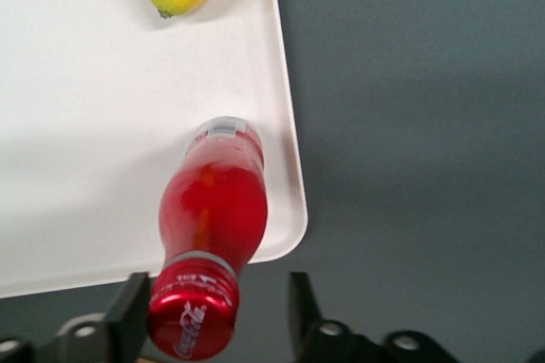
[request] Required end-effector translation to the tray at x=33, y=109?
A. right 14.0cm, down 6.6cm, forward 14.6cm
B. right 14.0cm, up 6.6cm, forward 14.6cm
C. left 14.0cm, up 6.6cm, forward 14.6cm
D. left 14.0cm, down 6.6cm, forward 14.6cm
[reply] C
